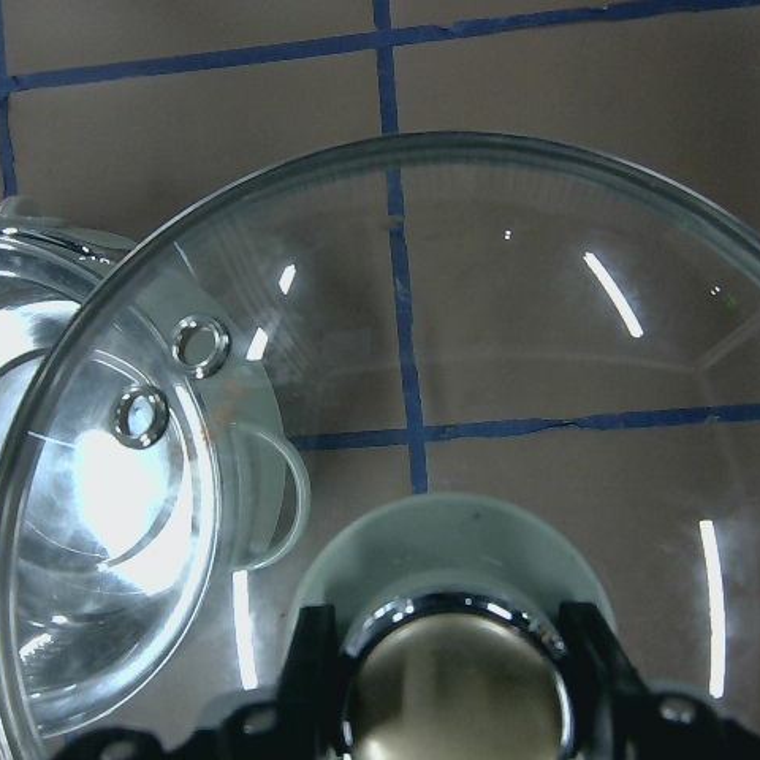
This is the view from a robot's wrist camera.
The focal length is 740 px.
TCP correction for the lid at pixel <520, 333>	right: 6.4 centimetres, up: 5.4 centimetres
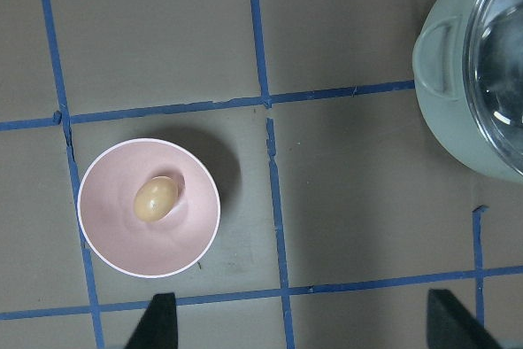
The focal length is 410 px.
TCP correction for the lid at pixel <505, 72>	right: 24.0 centimetres, up: 11.4 centimetres
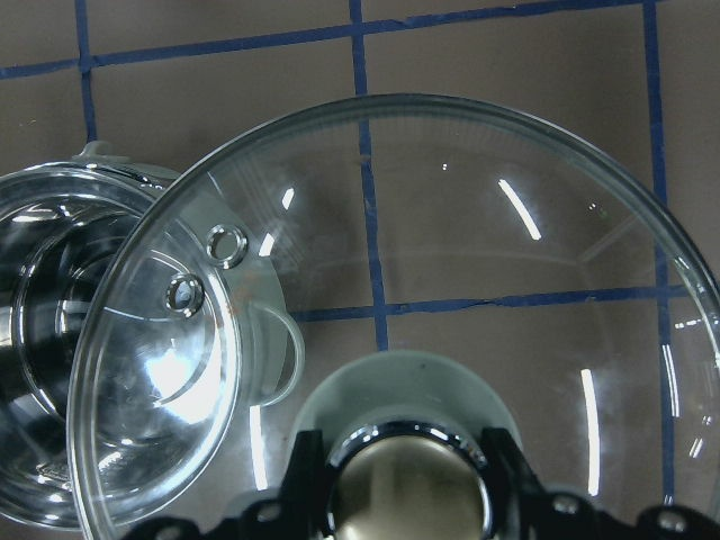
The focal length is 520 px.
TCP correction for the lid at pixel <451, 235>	right: 6.2 centimetres, up: 5.5 centimetres
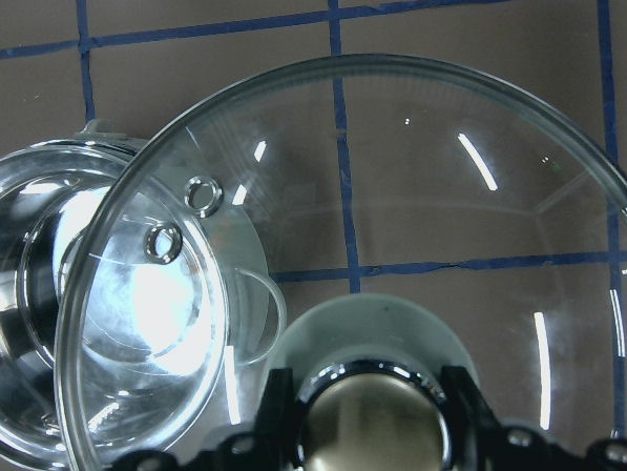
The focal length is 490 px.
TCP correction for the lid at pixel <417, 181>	right: 6.7 centimetres, up: 6.0 centimetres
